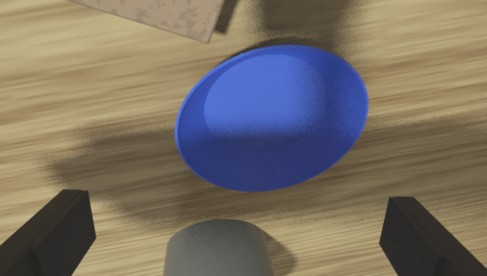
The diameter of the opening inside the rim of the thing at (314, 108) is 2.9in.
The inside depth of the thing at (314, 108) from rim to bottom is 0.6in.
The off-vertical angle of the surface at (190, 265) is 4 deg.
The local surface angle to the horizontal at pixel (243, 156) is 49 deg.
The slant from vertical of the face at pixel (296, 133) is 90 deg.
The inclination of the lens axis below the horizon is 45 deg.
